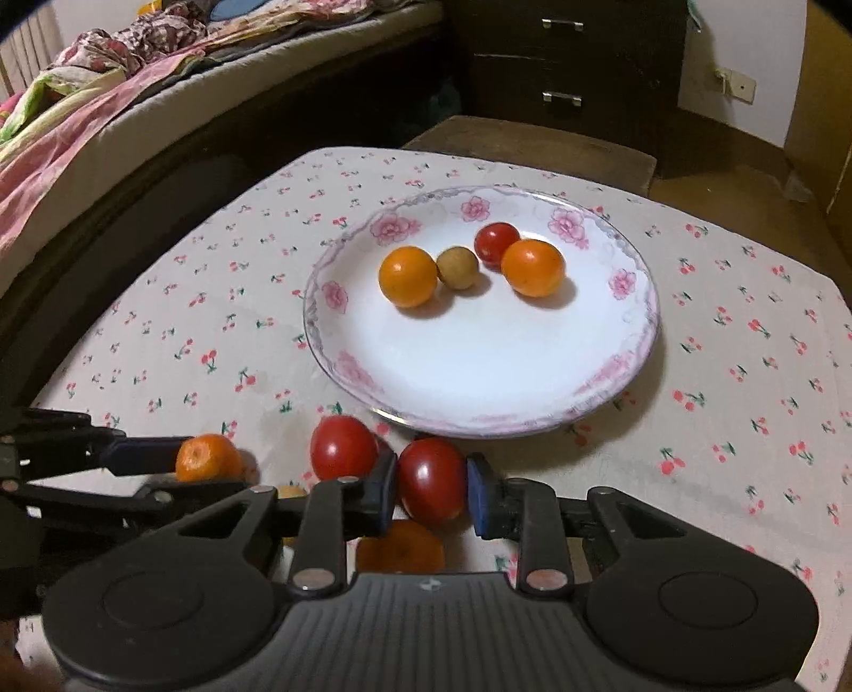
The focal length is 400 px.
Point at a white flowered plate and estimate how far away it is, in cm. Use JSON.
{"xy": [486, 361], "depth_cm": 20.2}
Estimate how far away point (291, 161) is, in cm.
50.2
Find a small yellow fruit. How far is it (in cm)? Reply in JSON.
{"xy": [457, 263], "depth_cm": 21.7}
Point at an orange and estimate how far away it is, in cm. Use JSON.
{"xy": [406, 272], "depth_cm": 20.9}
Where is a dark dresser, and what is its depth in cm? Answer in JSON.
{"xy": [596, 68], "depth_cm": 66.1}
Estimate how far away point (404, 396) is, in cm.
18.7
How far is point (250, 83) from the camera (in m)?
0.374
